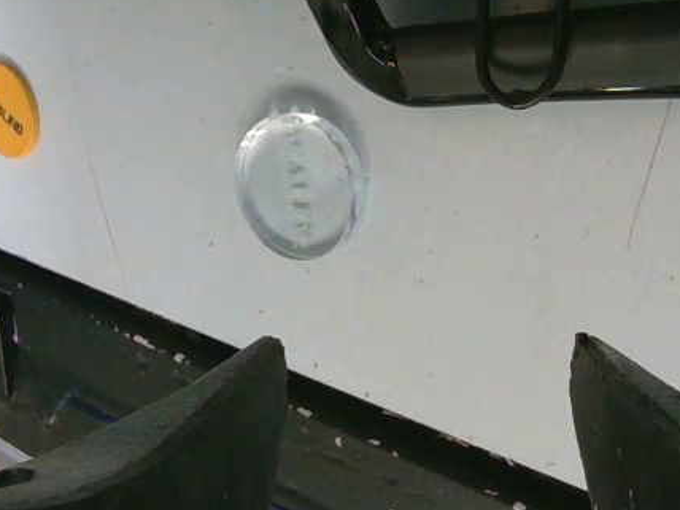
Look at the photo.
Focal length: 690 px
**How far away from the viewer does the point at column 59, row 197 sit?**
37.2 centimetres

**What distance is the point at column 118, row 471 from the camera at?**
8.0 centimetres

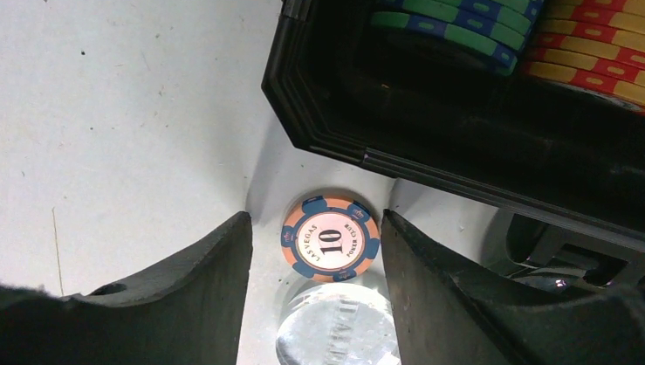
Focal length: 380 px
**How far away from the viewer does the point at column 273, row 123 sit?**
13.7 centimetres

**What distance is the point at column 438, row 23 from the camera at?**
8.0 centimetres

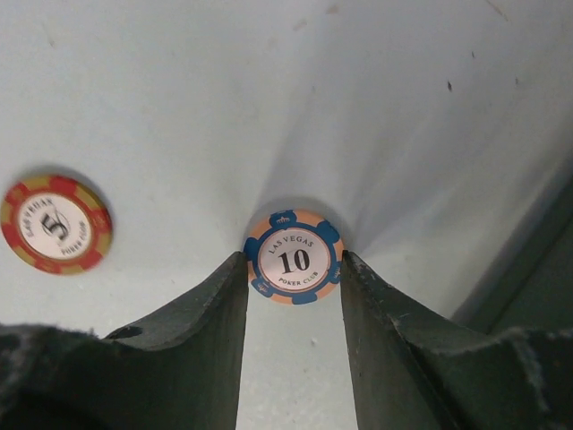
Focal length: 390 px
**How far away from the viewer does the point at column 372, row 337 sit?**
8.2 centimetres

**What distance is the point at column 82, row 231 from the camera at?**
14.5 centimetres

